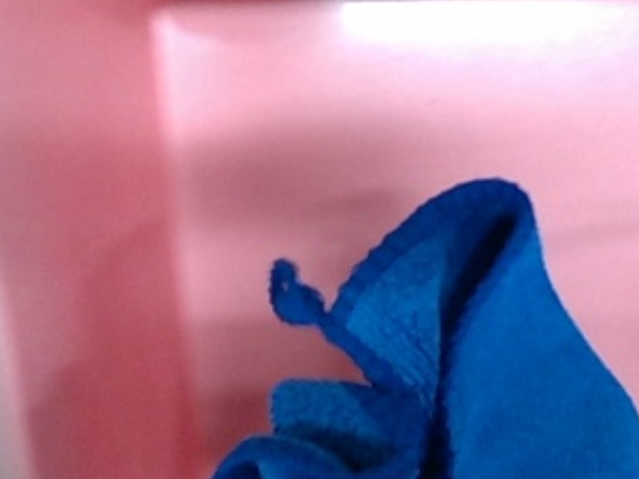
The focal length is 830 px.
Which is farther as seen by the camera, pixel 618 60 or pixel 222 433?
pixel 222 433

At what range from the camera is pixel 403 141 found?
255 millimetres

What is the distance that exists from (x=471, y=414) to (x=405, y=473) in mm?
20

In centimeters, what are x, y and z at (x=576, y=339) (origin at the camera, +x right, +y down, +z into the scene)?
(5.1, 2.0, 15.7)

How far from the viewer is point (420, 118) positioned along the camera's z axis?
0.829 ft

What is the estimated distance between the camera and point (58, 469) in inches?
7.95

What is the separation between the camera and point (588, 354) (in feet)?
0.52

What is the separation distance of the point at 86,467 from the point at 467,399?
115mm

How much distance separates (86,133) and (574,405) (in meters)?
0.14

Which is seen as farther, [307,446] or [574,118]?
[574,118]

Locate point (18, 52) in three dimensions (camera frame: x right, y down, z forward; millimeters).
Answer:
(-63, -40, 188)

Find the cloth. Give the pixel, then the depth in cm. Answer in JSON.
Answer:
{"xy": [473, 422], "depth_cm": 14.6}

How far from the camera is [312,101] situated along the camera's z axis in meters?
0.26

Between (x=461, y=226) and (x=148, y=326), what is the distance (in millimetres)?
129

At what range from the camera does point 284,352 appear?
274 millimetres

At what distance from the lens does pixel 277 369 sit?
0.904 ft

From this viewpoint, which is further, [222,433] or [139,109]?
[222,433]

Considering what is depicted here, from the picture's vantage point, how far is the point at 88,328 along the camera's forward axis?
0.22 metres
